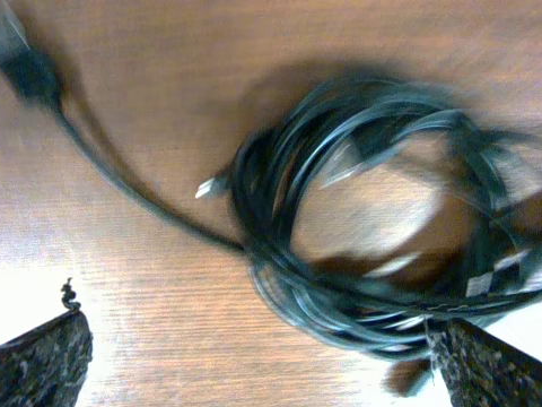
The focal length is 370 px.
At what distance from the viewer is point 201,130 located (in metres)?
0.12

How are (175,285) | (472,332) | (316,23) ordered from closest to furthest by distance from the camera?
(472,332), (316,23), (175,285)

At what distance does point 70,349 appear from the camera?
0.279ft

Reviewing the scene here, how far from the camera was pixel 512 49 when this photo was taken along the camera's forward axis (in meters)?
0.12

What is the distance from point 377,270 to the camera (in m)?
0.14

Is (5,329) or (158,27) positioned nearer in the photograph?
(158,27)

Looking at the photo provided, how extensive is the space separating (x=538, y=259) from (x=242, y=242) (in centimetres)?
11.0

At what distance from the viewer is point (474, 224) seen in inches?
5.20

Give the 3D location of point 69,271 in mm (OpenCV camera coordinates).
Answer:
(-75, 26, 137)

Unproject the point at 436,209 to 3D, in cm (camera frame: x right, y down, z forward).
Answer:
(6.0, 0.2, 13.1)

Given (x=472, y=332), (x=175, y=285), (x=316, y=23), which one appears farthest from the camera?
(x=175, y=285)

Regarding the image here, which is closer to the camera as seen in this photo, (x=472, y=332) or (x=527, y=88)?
(x=472, y=332)

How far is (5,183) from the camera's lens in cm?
12.9

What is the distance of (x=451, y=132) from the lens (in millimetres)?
124

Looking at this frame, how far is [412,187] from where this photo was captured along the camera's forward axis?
12.9 centimetres

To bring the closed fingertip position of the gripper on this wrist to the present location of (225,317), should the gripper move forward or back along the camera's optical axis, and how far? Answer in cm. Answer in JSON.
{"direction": "forward", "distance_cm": 4.6}

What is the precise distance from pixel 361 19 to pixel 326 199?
60 millimetres

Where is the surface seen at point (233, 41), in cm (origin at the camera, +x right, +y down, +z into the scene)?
(-1.2, -5.3, 11.9)

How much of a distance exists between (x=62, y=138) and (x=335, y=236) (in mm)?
102

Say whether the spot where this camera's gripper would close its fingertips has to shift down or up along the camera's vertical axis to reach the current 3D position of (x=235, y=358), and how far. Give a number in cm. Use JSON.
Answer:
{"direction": "down", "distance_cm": 2.8}

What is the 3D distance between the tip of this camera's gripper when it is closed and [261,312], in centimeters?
4.6

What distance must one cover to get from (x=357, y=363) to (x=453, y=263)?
0.177ft

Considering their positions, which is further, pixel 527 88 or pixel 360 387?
pixel 360 387

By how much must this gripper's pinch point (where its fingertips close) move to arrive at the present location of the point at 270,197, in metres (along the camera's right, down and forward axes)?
(0.000, -0.036, 0.028)

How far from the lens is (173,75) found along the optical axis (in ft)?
0.40

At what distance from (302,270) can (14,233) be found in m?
0.11

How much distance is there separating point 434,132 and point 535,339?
94mm
